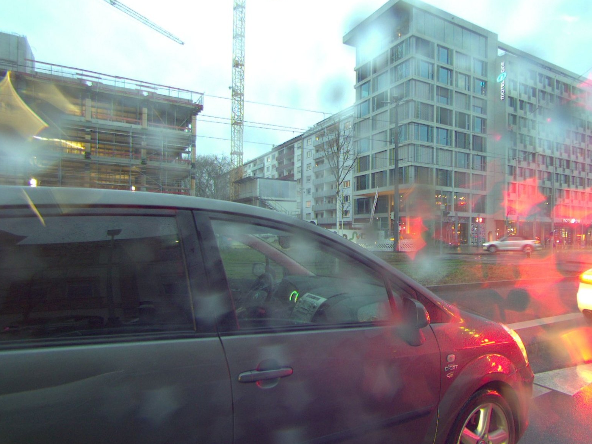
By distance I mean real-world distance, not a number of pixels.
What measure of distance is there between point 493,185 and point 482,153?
566 centimetres

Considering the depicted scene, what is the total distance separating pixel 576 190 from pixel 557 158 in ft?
28.4

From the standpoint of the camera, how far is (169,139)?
4557 cm

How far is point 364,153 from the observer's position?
64343 mm

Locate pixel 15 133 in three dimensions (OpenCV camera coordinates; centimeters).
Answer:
(-2689, -813, 3718)

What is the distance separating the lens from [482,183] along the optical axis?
6258cm

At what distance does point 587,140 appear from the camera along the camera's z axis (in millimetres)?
75829

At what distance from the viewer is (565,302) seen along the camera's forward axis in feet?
18.1

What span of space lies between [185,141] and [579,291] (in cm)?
4714

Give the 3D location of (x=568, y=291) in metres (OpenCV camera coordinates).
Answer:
(4.14, 1.02, 5.54)

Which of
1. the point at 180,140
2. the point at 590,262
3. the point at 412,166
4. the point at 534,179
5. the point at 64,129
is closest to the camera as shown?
the point at 590,262

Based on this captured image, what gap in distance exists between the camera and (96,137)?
45.5 metres

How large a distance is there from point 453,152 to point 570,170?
31437mm

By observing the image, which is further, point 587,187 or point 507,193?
point 587,187

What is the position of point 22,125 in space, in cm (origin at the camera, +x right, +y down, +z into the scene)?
(-2644, -898, 3752)

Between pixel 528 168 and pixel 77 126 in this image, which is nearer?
pixel 77 126

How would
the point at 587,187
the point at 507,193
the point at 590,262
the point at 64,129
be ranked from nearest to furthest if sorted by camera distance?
the point at 590,262 < the point at 64,129 < the point at 507,193 < the point at 587,187

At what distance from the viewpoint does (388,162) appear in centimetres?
5851

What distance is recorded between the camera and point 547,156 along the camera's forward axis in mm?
69465

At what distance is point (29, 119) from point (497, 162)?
212 ft

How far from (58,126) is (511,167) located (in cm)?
6531

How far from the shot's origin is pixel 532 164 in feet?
216

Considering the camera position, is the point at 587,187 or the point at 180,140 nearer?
the point at 180,140
